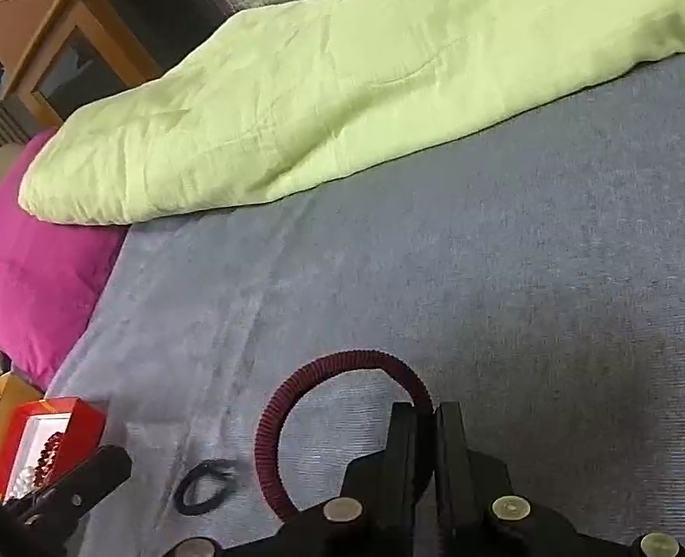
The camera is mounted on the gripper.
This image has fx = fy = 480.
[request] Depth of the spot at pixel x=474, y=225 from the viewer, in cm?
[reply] 23.9 centimeters.
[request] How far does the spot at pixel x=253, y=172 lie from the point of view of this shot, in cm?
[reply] 39.8 centimeters.
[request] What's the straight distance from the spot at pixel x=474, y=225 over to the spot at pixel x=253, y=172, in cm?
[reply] 22.5 centimeters.
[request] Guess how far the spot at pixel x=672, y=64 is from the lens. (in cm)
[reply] 22.6 centimeters.
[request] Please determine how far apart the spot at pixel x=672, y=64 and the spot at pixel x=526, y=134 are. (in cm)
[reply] 11.3 centimeters.
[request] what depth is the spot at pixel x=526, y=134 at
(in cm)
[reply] 26.6 centimeters.
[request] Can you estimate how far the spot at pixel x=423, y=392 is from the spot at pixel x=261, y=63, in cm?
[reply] 36.2 centimeters.
